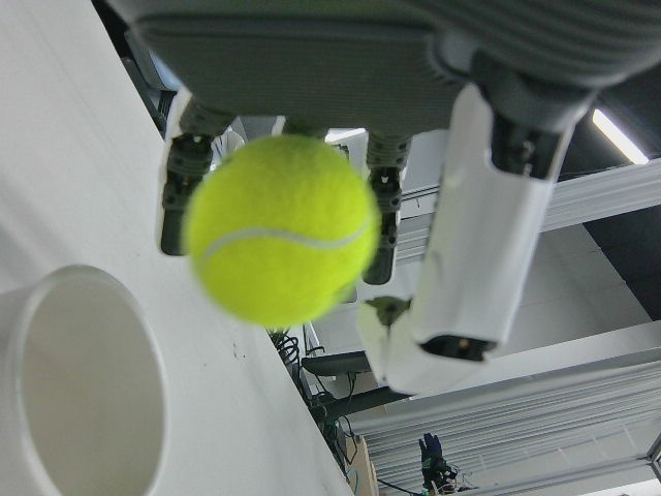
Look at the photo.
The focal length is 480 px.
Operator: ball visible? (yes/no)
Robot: Yes.
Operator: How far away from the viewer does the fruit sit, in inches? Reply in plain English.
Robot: No fruit in view, so I can't say.
